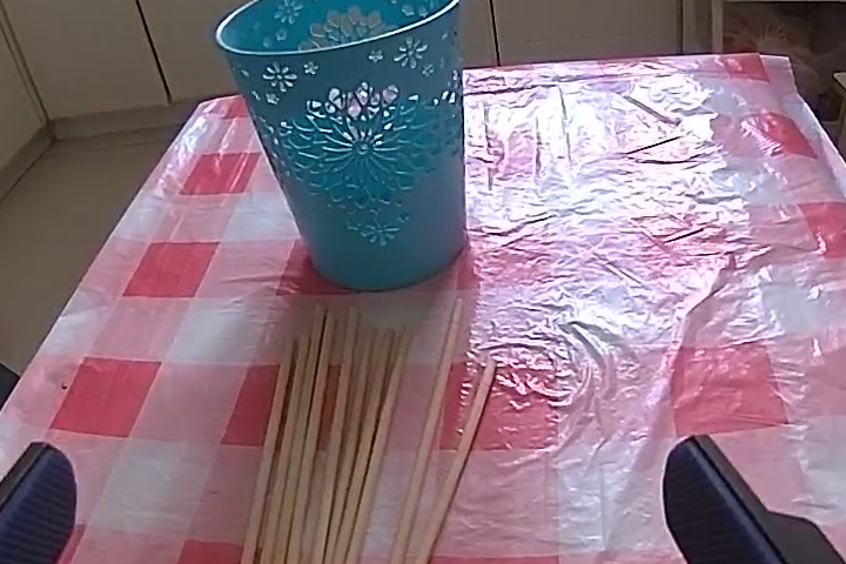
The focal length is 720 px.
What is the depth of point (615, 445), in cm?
30.3
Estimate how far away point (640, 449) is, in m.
0.298
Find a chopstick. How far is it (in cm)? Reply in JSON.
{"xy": [484, 385], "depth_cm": 34.8}
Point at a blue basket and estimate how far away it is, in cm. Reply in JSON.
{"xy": [347, 67], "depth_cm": 32.7}
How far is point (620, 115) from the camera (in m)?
0.522
